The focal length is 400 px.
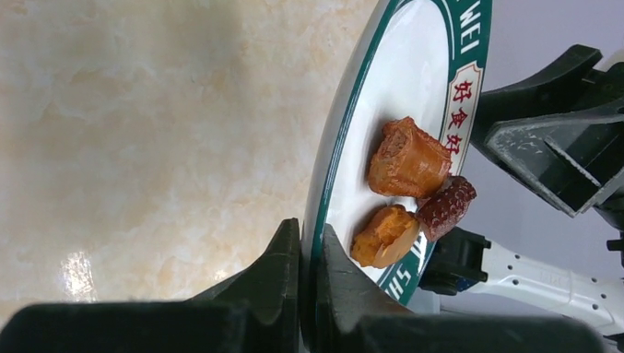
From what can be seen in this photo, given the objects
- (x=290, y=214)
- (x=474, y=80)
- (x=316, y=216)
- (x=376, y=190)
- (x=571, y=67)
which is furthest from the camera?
(x=290, y=214)

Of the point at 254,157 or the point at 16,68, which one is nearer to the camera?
the point at 16,68

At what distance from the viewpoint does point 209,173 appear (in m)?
0.344

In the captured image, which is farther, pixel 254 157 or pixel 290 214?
pixel 290 214

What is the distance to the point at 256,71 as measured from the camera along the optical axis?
0.390 m

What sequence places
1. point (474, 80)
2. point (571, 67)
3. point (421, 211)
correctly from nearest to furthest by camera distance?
point (421, 211), point (474, 80), point (571, 67)

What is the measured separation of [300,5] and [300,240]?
15.38 inches

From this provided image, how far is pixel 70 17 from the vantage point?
246mm

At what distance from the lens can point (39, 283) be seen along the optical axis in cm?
23.3

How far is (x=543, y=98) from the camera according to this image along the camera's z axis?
274mm

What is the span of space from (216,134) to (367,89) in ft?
0.734

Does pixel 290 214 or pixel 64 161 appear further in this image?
pixel 290 214

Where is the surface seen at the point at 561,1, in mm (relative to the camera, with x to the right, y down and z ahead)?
(436, -306, 696)

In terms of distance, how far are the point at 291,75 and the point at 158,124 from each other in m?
0.183

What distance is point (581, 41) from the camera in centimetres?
69.0

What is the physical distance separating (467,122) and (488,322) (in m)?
0.243

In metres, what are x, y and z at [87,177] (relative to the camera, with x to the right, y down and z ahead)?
(-0.147, 0.001, 0.256)

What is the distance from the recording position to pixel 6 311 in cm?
22.0

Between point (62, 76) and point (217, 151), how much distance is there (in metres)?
0.136

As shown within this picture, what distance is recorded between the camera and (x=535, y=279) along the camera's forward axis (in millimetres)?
510

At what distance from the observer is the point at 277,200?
16.63 inches

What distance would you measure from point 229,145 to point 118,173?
0.363ft

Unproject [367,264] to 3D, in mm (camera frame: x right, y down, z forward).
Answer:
(25, 40, 182)
